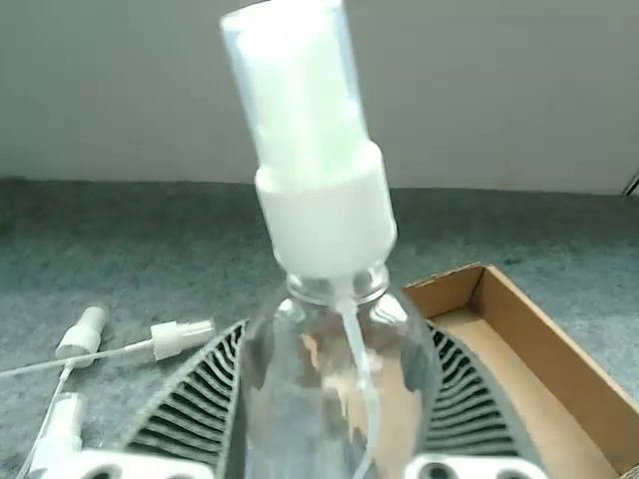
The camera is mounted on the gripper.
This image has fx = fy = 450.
the spot at pixel (x=465, y=179) camera depth:
495 millimetres
the spot at pixel (x=503, y=205) distance from viewpoint:
482 millimetres
range to the spot at pixel (x=516, y=154):
478 millimetres
the spot at pixel (x=80, y=55) distance from lens:
390 millimetres
3D distance between the spot at pixel (x=80, y=55) and the spot at pixel (x=516, y=154):
428 millimetres
